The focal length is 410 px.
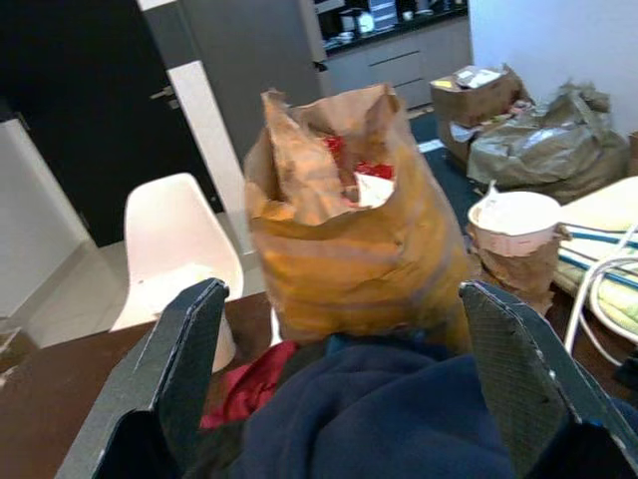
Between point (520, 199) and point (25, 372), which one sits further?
point (25, 372)

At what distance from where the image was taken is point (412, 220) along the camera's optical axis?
0.262 meters

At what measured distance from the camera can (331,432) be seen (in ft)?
0.655

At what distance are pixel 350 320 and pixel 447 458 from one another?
134mm

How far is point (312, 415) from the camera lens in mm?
218

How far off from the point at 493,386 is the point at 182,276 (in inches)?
47.58

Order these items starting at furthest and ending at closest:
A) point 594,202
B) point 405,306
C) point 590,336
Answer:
point 594,202 → point 590,336 → point 405,306

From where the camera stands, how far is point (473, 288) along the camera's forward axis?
0.106m

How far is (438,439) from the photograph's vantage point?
0.622ft

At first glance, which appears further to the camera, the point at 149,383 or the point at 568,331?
the point at 568,331

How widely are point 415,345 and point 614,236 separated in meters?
0.345

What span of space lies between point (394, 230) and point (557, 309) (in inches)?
11.79

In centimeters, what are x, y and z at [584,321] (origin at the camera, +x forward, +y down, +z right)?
(41.5, 8.7, 27.3)

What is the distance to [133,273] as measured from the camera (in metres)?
1.244

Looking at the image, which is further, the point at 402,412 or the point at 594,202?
the point at 594,202

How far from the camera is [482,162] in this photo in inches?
65.39

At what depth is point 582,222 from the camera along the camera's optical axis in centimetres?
52.8

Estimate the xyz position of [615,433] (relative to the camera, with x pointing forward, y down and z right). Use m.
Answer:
(0.061, 0.030, 0.045)

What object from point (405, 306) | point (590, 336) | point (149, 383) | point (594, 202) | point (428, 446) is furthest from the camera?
point (594, 202)

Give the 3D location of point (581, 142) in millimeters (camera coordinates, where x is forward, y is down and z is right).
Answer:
(1447, -341, 939)

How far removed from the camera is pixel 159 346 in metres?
0.078

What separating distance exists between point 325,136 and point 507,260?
0.221 metres
